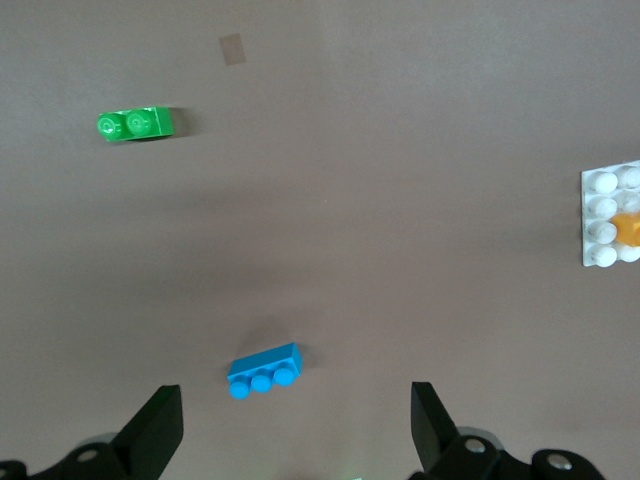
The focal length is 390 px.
Tell me how to nudge the arm so it's aiming right at the green two-stud brick near (147, 122). Give it in m.
0.173 metres left, 0.168 metres up
would 0.1 metres of forward travel leave the gripper short of the green two-stud brick near (147, 122)
yes
